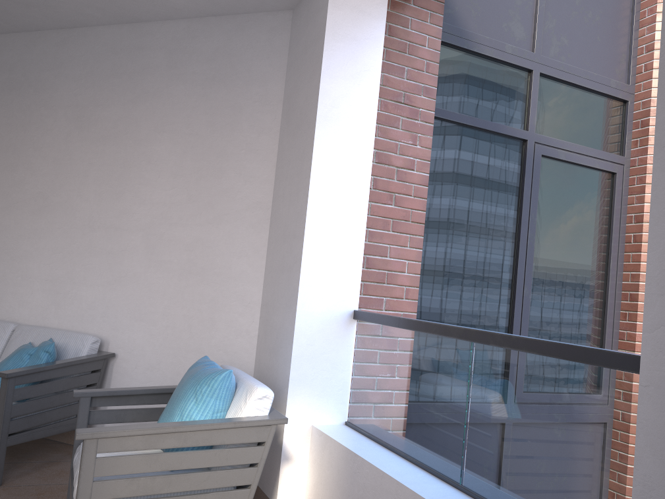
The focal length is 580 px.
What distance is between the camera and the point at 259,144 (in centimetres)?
362

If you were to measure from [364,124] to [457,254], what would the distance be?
3.71 feet

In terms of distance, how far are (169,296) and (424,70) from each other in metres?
2.09

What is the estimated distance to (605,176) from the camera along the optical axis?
4344 mm

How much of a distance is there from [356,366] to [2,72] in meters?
3.57

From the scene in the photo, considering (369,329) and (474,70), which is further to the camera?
(474,70)

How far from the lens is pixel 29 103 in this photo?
432 cm

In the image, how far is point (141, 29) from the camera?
403 cm

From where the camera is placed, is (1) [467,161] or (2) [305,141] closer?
(2) [305,141]

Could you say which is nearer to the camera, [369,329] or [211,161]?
[369,329]

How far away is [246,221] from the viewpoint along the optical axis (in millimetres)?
3598

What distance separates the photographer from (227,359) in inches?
140

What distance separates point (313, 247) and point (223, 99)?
4.39ft

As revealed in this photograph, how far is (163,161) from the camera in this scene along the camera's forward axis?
386 centimetres

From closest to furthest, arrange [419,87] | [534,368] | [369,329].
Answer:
[534,368]
[369,329]
[419,87]

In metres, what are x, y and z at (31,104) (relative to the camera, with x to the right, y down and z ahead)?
(-2.22, -1.07, 4.32)

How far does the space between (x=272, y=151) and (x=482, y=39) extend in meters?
1.60

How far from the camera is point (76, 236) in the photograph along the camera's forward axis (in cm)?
405

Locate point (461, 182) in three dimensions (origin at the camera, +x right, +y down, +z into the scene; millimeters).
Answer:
(834, -436, 3795)

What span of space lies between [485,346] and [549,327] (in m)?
2.15

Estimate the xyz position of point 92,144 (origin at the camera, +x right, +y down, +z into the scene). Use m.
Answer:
(-1.68, -0.73, 4.08)

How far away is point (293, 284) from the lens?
3.05 meters

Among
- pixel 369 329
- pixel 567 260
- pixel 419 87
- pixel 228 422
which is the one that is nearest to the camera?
pixel 228 422
